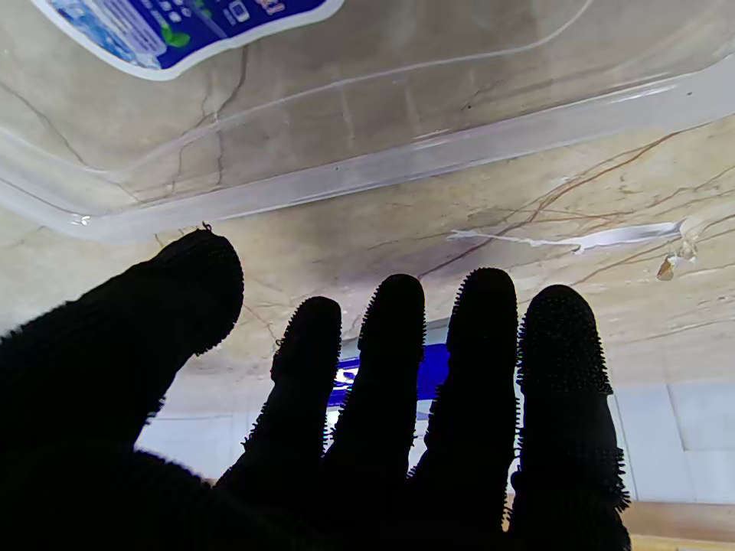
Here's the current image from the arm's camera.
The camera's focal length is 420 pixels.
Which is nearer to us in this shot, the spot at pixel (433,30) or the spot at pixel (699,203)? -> the spot at pixel (433,30)
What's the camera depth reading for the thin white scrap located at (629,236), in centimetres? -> 16.5 centimetres
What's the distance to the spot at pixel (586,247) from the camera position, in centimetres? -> 17.4 centimetres
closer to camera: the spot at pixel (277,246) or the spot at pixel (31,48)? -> the spot at pixel (31,48)
